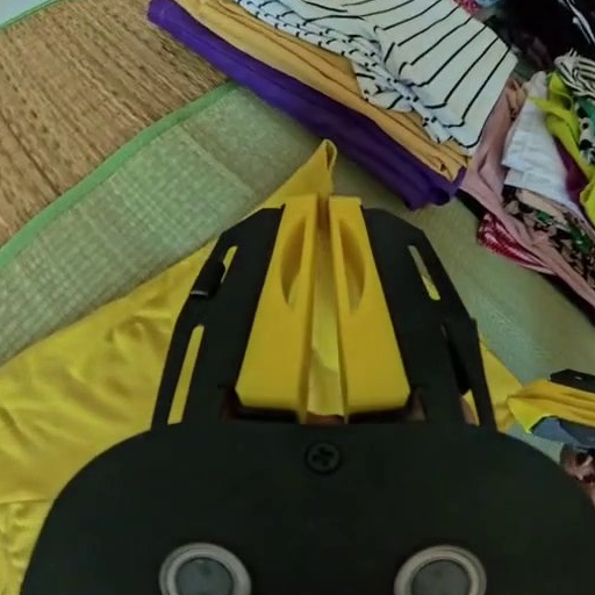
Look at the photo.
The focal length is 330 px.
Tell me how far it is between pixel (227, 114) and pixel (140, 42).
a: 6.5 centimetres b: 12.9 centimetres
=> b
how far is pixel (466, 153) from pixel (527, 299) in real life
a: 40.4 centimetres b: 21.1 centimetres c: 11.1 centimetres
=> b
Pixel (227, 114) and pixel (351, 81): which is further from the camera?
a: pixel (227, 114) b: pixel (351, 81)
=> a
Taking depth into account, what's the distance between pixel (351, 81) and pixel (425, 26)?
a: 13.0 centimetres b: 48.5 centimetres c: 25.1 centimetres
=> a
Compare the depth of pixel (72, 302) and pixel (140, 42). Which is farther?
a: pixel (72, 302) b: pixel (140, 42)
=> b
